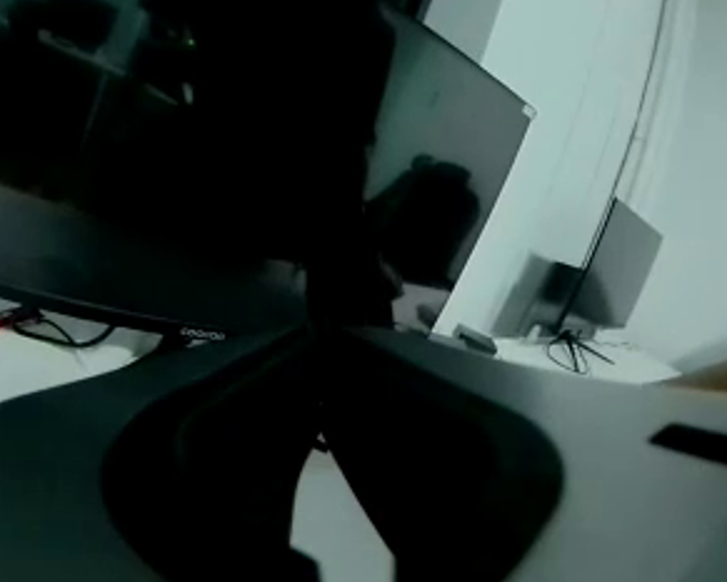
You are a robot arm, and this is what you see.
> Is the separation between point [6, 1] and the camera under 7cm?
No
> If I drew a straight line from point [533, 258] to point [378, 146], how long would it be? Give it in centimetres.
97.9cm
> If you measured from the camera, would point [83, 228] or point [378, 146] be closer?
Point [83, 228]
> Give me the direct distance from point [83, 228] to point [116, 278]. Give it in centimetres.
5.1cm
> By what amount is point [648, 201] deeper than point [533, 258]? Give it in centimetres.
25.5cm
